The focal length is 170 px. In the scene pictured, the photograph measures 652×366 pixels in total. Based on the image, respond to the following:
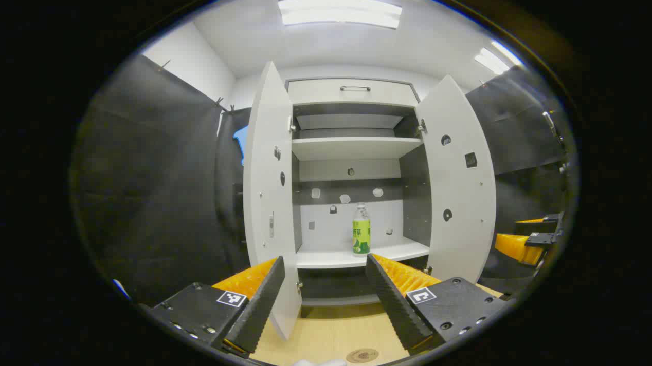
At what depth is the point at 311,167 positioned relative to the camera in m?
0.741

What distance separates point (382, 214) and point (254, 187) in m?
0.636

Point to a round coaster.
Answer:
(362, 354)

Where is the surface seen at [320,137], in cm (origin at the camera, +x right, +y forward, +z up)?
(-2.8, 74.5, 24.4)

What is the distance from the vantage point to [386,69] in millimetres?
1427

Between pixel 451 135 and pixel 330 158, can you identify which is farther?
pixel 330 158

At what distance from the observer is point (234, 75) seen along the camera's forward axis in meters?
1.244

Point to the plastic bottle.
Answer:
(361,229)

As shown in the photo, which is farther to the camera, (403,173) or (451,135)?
(403,173)

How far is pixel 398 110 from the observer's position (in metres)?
0.531

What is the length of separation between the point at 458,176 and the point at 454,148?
0.282 feet

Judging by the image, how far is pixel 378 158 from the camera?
0.748 meters

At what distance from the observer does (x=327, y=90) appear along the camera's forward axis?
1.647ft

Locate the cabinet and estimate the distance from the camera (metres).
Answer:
[352,152], 0.645 metres

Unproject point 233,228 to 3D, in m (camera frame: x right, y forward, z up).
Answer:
(-0.621, 0.934, -0.346)

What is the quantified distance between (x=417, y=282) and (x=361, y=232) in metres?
0.442

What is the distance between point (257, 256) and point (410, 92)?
0.770 meters

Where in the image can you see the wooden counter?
(327, 334)

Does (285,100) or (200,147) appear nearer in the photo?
(285,100)

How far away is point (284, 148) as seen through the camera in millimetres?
404

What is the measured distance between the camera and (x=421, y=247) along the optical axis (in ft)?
1.600
